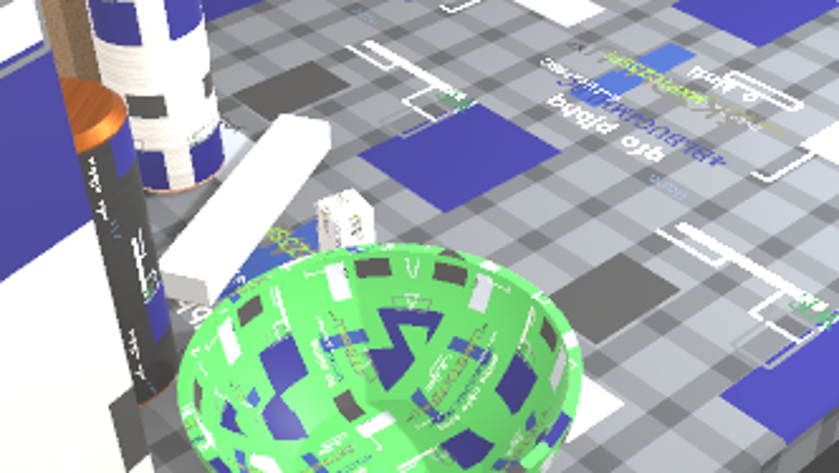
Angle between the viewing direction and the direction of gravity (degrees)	53°
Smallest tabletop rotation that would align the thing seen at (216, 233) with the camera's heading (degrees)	22°
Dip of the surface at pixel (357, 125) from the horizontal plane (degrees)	0°
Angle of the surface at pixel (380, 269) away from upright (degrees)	12°
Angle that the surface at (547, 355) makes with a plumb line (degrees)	19°
